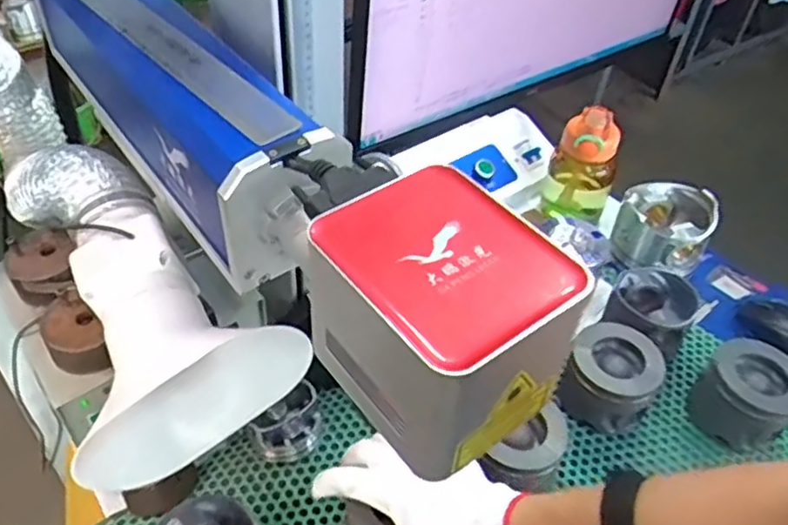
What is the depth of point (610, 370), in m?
0.677
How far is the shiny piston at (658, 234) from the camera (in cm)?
90.4
